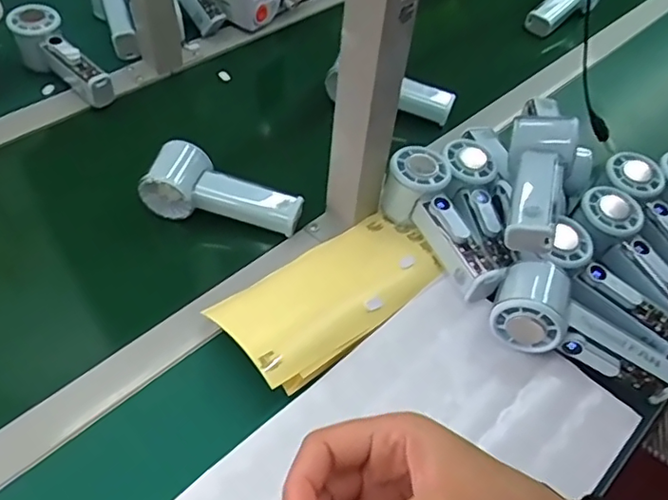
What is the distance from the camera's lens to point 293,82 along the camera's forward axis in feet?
2.997

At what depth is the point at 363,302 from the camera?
0.480 m

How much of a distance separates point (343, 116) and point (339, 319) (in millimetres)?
171

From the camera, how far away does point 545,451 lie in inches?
16.88

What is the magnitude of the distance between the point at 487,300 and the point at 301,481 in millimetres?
321

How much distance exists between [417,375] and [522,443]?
9.3 centimetres

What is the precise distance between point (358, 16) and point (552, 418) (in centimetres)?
33.8

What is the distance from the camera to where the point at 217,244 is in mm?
591

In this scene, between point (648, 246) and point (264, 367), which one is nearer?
point (264, 367)

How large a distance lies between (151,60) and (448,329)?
0.482 m

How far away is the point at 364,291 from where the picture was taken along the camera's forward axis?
1.592 feet

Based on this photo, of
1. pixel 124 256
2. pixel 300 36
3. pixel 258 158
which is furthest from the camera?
pixel 124 256

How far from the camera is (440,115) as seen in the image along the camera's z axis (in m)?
0.669

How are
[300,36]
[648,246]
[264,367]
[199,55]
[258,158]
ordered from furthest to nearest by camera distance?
[258,158], [300,36], [199,55], [648,246], [264,367]

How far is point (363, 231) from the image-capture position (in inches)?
21.46

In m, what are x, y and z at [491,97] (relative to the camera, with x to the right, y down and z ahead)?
(0.329, -0.319, 1.200)

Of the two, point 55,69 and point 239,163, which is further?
point 239,163

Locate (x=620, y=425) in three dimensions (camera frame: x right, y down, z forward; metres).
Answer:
(0.226, 0.139, 0.451)

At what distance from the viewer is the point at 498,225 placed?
1.729 ft

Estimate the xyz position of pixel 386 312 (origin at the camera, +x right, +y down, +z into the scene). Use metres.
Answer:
(0.045, 0.054, 0.488)

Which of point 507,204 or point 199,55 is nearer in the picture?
point 507,204

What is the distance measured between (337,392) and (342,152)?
0.688 feet

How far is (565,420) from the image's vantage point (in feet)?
1.462
